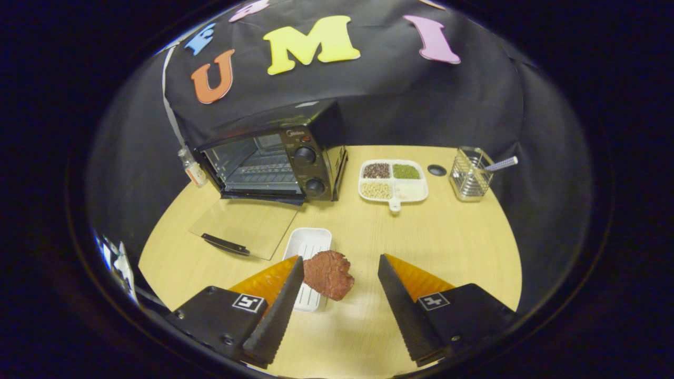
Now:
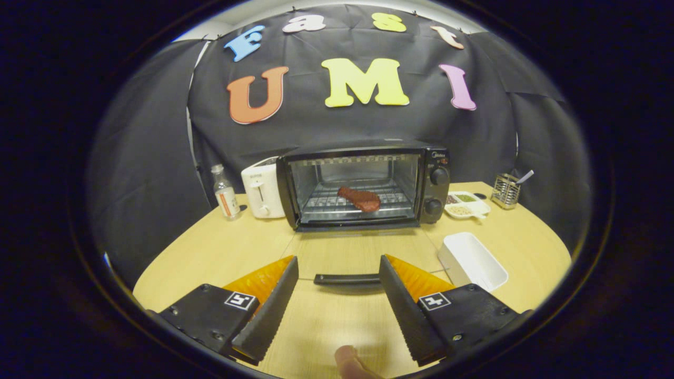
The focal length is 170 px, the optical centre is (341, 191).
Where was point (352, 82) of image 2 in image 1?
[292, 47]
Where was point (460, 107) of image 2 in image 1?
[434, 59]
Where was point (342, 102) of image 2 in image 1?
[283, 68]
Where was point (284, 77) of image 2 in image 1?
[231, 58]
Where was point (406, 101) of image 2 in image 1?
[356, 54]
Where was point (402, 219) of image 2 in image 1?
[294, 193]
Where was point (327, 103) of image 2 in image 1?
[270, 71]
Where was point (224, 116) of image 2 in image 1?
[192, 100]
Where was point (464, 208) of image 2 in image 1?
[388, 188]
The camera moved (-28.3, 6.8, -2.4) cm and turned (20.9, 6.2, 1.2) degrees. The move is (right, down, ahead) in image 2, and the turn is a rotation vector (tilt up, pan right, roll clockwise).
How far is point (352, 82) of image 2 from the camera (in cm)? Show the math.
In image 1: (292, 47)
Lens distortion: too large to triangulate
Estimated depth ~ 55.9 cm
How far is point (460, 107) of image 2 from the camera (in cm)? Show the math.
In image 1: (434, 59)
Lens distortion: too large to triangulate
Estimated depth ~ 55.4 cm
